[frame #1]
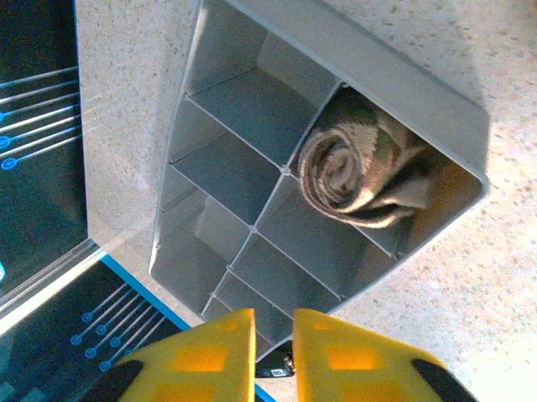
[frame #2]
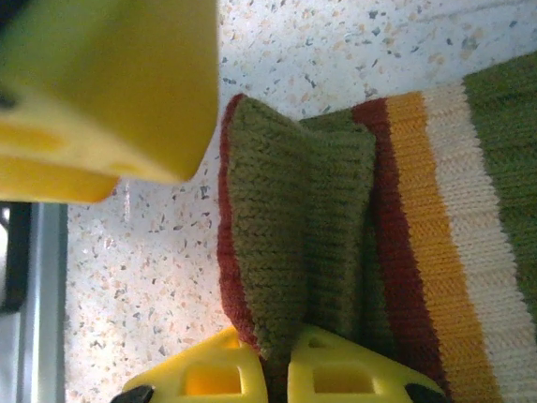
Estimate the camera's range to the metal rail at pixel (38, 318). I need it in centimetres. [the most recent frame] The depth is 17.8 centimeters.
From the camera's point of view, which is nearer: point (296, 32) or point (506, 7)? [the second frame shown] Point (506, 7) is the nearer one.
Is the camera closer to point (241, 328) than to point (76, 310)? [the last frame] Yep
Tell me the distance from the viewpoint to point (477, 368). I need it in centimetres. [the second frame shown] About 7.4 centimeters.
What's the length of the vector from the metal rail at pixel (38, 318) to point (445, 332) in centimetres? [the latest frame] About 18.3 centimeters.
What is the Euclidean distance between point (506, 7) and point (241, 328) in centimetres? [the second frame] Close to 10.1 centimeters.
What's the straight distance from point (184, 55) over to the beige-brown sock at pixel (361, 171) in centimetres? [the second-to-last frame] Roughly 20.8 centimeters in a straight line.
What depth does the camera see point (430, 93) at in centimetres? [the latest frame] Looks like 8.9 centimeters.
